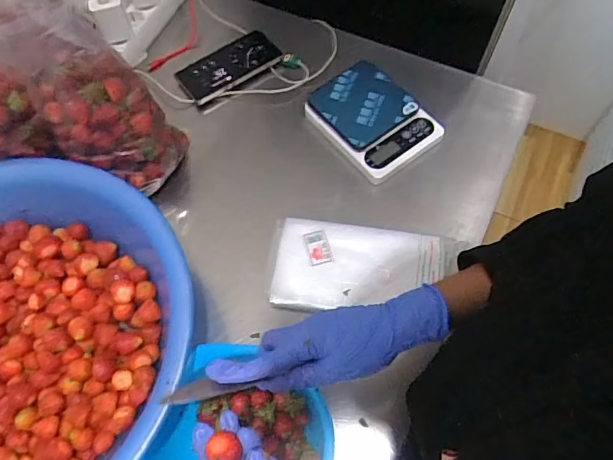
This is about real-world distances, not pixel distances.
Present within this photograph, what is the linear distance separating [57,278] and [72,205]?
89 millimetres

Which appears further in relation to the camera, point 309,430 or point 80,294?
point 80,294

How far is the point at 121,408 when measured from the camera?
0.522 metres

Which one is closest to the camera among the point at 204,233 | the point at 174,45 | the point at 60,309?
the point at 60,309

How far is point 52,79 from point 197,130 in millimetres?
234

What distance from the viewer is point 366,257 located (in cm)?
62.2

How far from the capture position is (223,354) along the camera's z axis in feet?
1.680

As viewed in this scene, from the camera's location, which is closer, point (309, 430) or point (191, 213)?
point (309, 430)

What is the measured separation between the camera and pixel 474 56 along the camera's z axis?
2.810 feet

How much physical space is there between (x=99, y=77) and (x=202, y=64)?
0.800ft

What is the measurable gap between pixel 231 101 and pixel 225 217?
19.8 cm

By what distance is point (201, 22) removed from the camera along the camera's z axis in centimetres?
81.9

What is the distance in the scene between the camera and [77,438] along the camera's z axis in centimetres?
50.2

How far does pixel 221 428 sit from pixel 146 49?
2.329 feet

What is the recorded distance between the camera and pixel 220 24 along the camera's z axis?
835 mm

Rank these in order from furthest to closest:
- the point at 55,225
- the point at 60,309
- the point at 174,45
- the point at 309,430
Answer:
the point at 174,45, the point at 55,225, the point at 60,309, the point at 309,430

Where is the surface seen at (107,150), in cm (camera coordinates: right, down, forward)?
(-24.4, -9.8, 59.5)

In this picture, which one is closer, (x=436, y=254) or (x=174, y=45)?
(x=436, y=254)

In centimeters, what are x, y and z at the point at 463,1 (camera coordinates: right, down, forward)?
(25.2, -36.7, 77.9)

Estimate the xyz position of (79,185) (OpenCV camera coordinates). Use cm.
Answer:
(-26.8, -5.3, 57.2)

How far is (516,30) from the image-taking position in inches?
31.34

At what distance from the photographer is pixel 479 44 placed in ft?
2.752

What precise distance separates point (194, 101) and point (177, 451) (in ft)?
1.668
